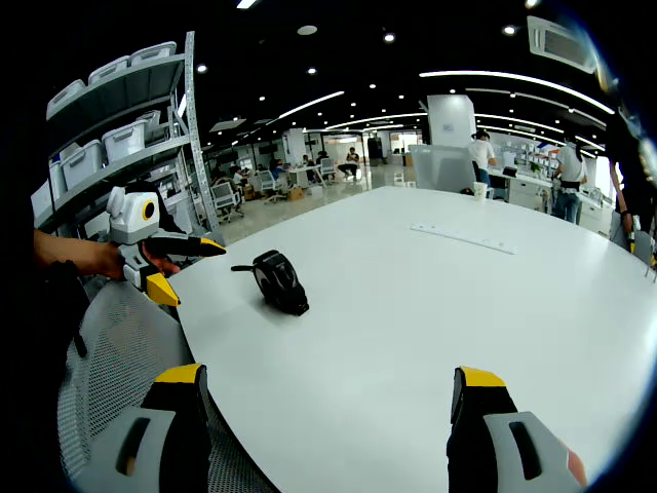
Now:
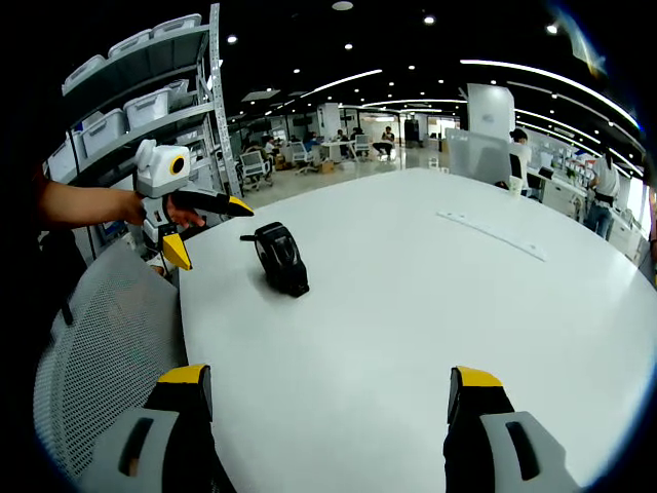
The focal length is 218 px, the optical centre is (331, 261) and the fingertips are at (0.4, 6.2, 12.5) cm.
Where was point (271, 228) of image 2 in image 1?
[269, 256]
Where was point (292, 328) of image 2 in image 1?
[296, 345]
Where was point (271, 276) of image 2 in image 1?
[271, 299]
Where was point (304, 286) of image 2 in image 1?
[304, 304]
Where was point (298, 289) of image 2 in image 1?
[299, 308]
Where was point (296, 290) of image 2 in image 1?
[297, 309]
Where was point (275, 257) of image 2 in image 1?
[277, 281]
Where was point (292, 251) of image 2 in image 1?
[291, 274]
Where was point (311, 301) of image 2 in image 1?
[313, 317]
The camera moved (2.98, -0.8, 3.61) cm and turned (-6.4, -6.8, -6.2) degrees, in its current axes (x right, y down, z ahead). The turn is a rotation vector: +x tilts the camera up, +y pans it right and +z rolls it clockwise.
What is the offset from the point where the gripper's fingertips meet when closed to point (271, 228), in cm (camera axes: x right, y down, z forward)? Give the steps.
In image 1: (269, 256)
Lens distortion: small
Without the rotation = (269, 256) rotated by (6.4, 6.8, 6.2) degrees = (298, 227)
Shift in x = 298 − 271 = 27 px
Pixels from centre = 298 − 331 = -33 px
Depth = (focal length × move right − pixels from centre × move ahead) / shift = (218 × 2.98 − (-33) × 3.61) / 27 = (649.64 − (-119.13)) / 27 = 768.77 / 27 = 28.5 cm
Right of the camera ≈ -8.1 cm
Down from the camera ≈ -4.5 cm
From the fingertips = (right, down, depth) − fingertips = (-8.1, -4.5, 28.5) − (0.4, 6.2, 12.5) = (-8.5, -10.7, 16.0) cm
Between the fingers? no
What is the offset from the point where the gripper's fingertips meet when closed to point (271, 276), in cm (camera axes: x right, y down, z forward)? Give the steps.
In image 1: (271, 299)
Lens distortion: small
Without the rotation = (271, 299) rotated by (6.4, 6.8, 6.2) degrees = (296, 269)
Shift in x = 296 − 271 = 25 px
Pixels from centre = 296 − 331 = -35 px
Depth = (focal length × move right − pixels from centre × move ahead) / shift = (218 × 2.98 − (-35) × 3.61) / 25 = (649.64 − (-126.35)) / 25 = 775.99 / 25 = 31.0 cm
Right of the camera ≈ -8.8 cm
Down from the camera ≈ 2.2 cm
From the fingertips = (right, down, depth) − fingertips = (-8.8, 2.2, 31.0) − (0.4, 6.2, 12.5) = (-9.2, -4.0, 18.5) cm
Between the fingers? no
